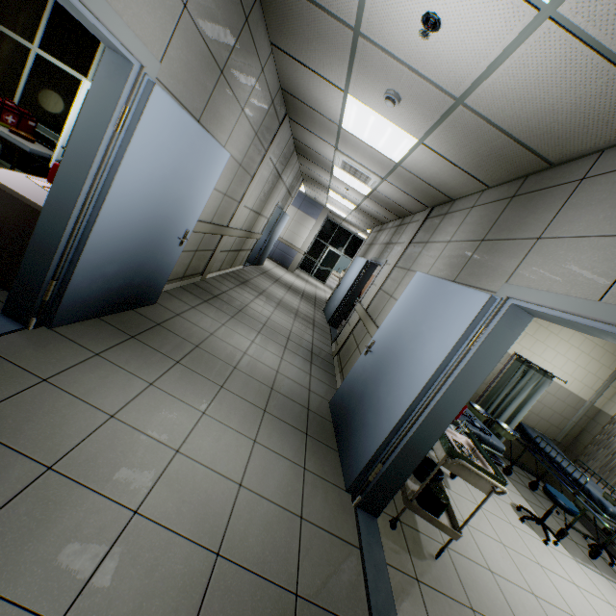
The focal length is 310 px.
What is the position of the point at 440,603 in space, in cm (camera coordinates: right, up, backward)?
(95, -212, -220)

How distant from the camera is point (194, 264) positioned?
512 cm

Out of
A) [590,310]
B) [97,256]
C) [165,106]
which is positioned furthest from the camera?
[97,256]

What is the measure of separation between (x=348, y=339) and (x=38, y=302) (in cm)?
454

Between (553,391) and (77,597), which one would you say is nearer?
(77,597)

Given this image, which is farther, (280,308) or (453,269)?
(280,308)

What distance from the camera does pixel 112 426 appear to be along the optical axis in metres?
2.03

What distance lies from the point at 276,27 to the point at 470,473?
14.6 feet

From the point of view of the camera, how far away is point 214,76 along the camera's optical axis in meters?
2.82

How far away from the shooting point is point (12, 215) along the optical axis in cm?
243

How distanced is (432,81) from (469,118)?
0.46 meters

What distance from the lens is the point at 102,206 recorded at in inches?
89.0

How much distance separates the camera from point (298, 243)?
14.2 metres

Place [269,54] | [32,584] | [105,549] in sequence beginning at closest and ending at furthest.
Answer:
1. [32,584]
2. [105,549]
3. [269,54]

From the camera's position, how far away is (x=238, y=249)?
7.42 meters

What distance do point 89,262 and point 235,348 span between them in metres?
2.00

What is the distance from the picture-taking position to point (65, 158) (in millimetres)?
2102

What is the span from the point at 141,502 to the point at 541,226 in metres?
3.27

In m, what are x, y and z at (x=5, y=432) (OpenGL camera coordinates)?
(-1.62, -0.67, -1.65)

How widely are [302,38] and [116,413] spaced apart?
3.66 metres

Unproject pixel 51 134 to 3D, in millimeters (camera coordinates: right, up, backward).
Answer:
(-4561, 3089, -5477)

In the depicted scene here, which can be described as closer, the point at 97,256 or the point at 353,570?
the point at 353,570

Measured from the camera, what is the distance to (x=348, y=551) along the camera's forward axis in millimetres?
2170
